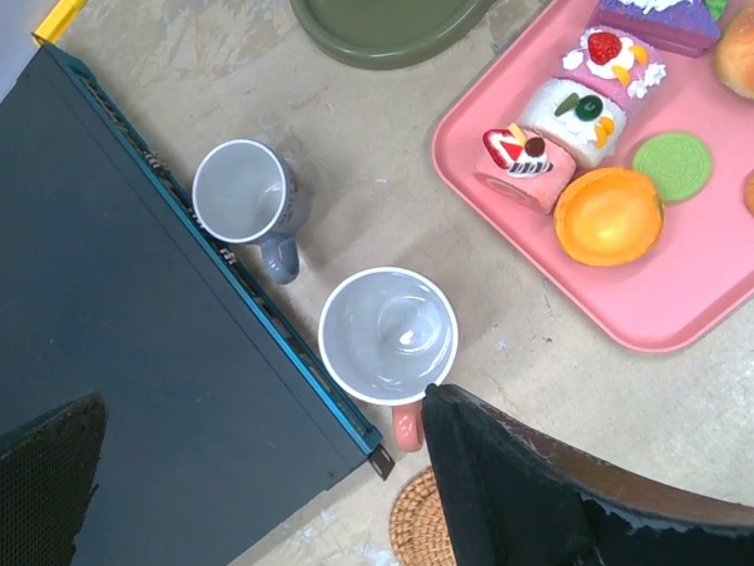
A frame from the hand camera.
The distance from the camera to the small grey mug at pixel (251, 203) is 370 millimeters.
Projected onto the approach axis, the distance from the fingertips to the pink tray at pixel (656, 299) comes to 159 millimeters.
Horizontally, the pink tray at pixel (656, 299) is offset from the gripper to the right.
I need to move sideways to line up with the small grey mug at pixel (251, 203), and the move is 26 millimeters to the left.
